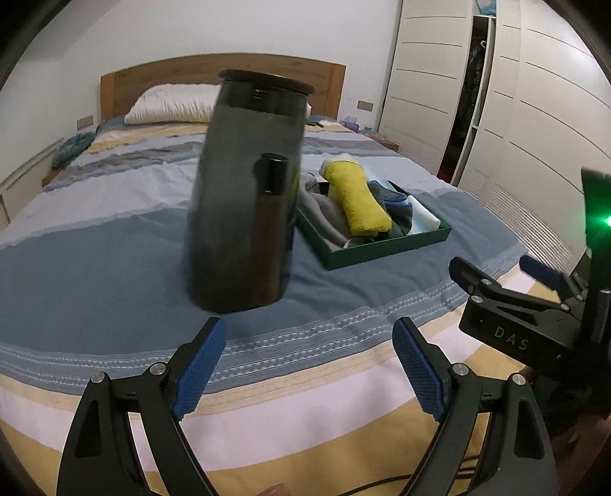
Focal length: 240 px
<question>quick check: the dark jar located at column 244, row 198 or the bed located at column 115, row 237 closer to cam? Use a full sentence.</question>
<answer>Of the bed located at column 115, row 237 and the dark jar located at column 244, row 198, the one nearer the lens is the dark jar.</answer>
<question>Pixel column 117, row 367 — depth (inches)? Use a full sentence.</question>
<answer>Looking through the camera, pixel column 117, row 367 is about 6.5in away.</answer>
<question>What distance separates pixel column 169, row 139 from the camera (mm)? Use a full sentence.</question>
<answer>The distance from the camera to pixel column 169, row 139 is 841mm.</answer>
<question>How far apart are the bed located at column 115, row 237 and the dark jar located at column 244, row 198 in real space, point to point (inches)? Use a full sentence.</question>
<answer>The distance separating the bed located at column 115, row 237 and the dark jar located at column 244, row 198 is roughly 12.2in.</answer>
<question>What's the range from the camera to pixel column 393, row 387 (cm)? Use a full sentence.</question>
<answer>In this image, the depth of pixel column 393, row 387 is roughly 20.7cm.</answer>
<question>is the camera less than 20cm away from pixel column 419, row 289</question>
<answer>no</answer>
